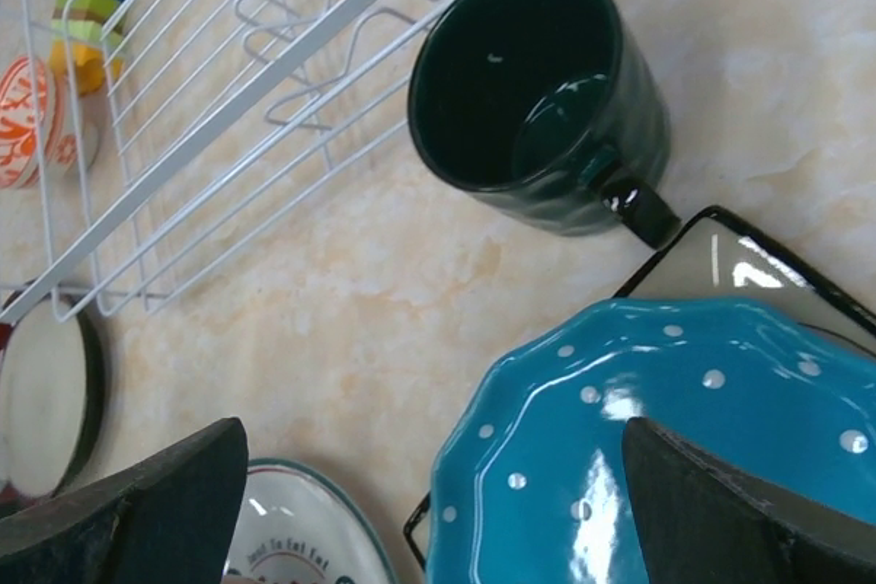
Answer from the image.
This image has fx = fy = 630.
Does the part of the black square plate seen at column 766, row 264 fall inside the right half of the frame?
=> yes
Would you disagree or agree that, from the camera's view, the dark green mug is not on the gripper's left?
=> agree
